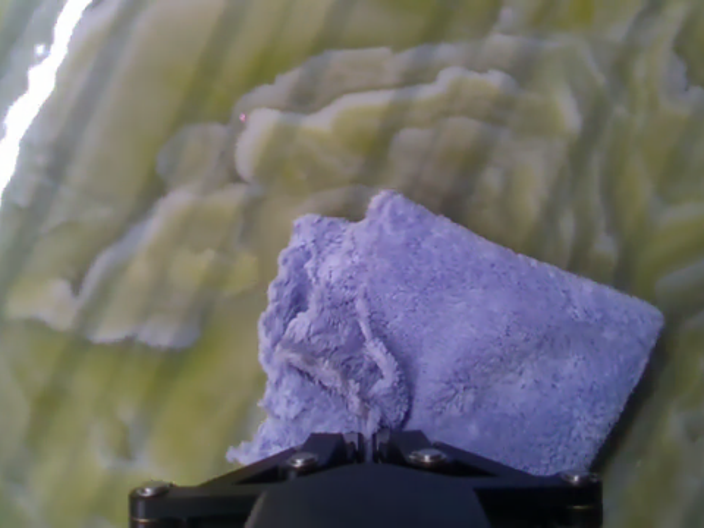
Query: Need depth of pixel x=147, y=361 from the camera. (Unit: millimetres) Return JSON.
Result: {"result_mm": 285}
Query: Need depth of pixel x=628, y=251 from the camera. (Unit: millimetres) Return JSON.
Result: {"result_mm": 278}
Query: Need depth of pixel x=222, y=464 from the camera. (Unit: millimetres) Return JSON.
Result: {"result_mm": 286}
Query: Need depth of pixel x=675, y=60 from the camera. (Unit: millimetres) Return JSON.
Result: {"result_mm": 274}
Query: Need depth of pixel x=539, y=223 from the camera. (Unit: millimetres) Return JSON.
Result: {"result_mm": 279}
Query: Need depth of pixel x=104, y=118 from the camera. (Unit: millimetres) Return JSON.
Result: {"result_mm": 281}
